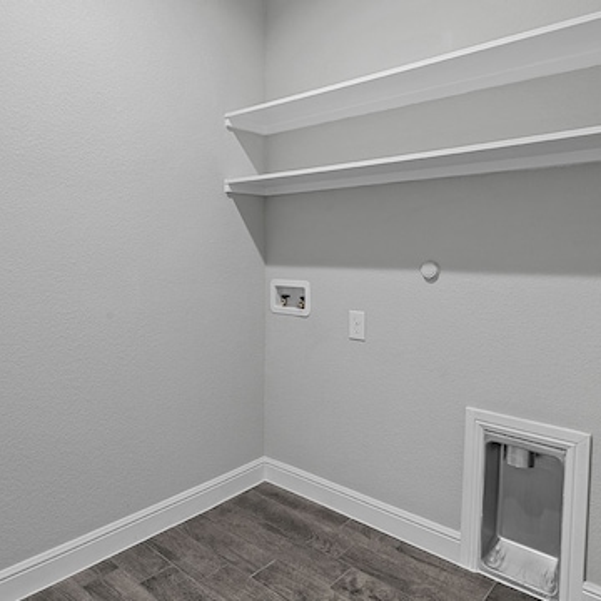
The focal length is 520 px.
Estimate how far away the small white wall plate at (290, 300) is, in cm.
242.4
